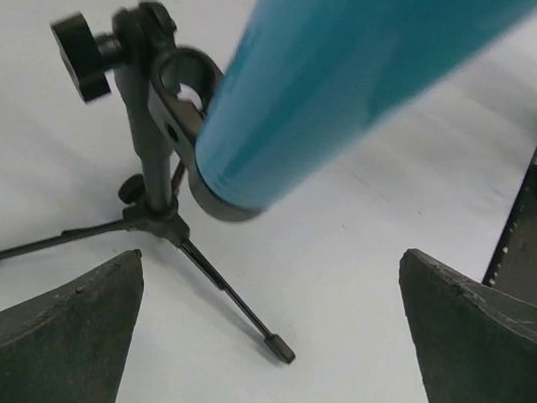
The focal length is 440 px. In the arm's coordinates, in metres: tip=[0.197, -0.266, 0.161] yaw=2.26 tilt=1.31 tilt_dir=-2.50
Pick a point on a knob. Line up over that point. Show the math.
Knob: pixel (85, 65)
Spot straight below the gripper: (271, 260)
Offset right in the picture ≈ -0.062 m
Offset up in the picture ≈ 0.046 m
Picture right, in the arm's axes = (cos(yaw), sin(yaw)) = (cos(2.26), sin(2.26)) = (-0.636, 0.772)
Picture up, in the arm's axes = (-sin(yaw), cos(yaw)) = (-0.772, -0.636)
Move = offset right * picture right + offset up * picture up = -0.062 * (-0.636, 0.772) + 0.046 * (-0.772, -0.636) = (0.004, -0.077) m
Goal = tip + move = (0.197, -0.266) + (0.004, -0.077) = (0.201, -0.343) m
Length of the move = sqrt(0.004^2 + (-0.077)^2) = 0.077 m
Lined up to begin with (within 0.02 m)? 0.077 >= 0.02, so no
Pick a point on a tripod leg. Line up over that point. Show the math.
Tripod leg: pixel (274, 341)
Spot straight below the gripper: (271, 260)
Offset right in the picture ≈ 0.026 m
Offset up in the picture ≈ -0.009 m
Picture right, in the arm's axes = (cos(yaw), sin(yaw)) = (cos(2.26), sin(2.26)) = (-0.636, 0.772)
Picture up, in the arm's axes = (-sin(yaw), cos(yaw)) = (-0.772, -0.636)
Move = offset right * picture right + offset up * picture up = 0.026 * (-0.636, 0.772) + (-0.009) * (-0.772, -0.636) = (-0.010, 0.026) m
Goal = tip + move = (0.197, -0.266) + (-0.010, 0.026) = (0.187, -0.240) m
Length of the move = sqrt((-0.010)^2 + 0.026^2) = 0.028 m
Lined up to begin with (within 0.02 m)? 0.028 >= 0.02, so no
